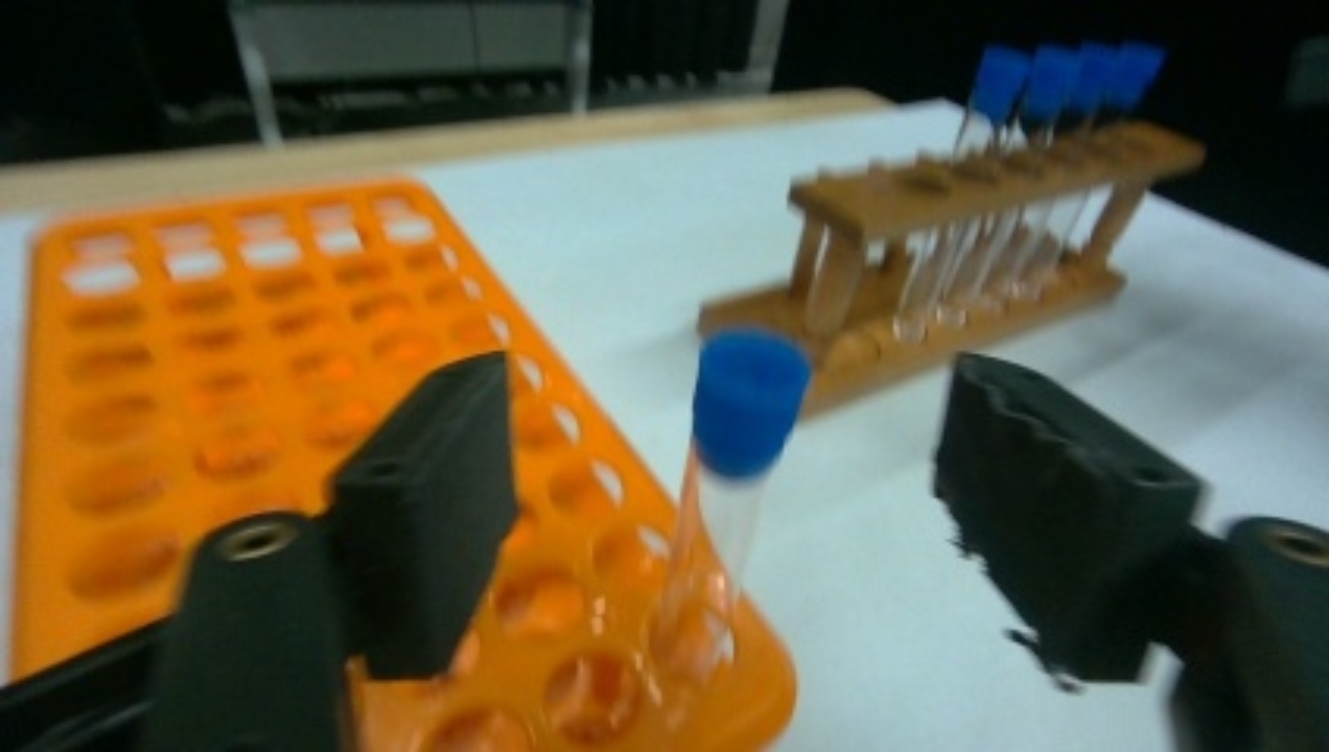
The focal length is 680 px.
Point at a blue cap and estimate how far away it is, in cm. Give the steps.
Pixel: (753, 374)
Endpoints: (721, 470), (766, 334)
Apparent size = √((766 - 721)² + (470 - 334)²) = 143 px
Physical size ≈ 2.1 cm
Depth = focal length × physical size / apparent size = 680 × 2.1 / 143 = 10.0 cm
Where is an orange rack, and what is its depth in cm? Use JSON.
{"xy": [242, 321], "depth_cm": 19.4}
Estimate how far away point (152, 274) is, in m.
0.205
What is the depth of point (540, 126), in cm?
50.9
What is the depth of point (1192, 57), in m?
0.845
